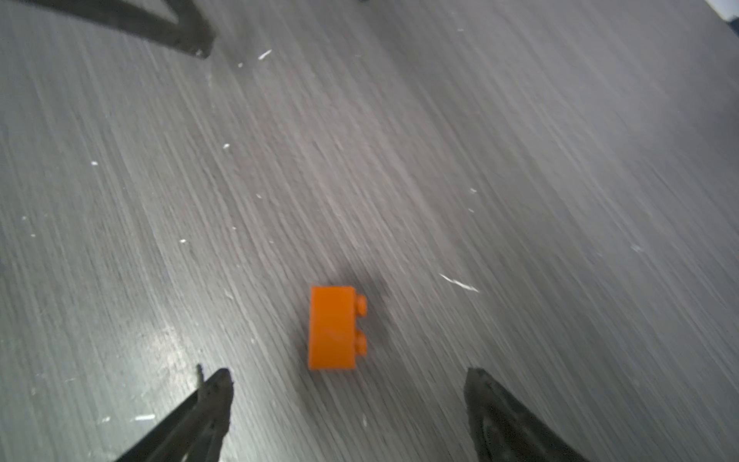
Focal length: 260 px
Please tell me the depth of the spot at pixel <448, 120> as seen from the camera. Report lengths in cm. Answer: 17.4
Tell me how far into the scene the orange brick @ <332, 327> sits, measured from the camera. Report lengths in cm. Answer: 10.7
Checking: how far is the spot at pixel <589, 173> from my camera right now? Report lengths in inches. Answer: 6.8
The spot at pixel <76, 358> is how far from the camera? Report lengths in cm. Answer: 12.6
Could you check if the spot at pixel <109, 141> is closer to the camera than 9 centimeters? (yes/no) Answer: no
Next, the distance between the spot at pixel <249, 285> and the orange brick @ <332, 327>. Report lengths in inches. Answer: 2.3
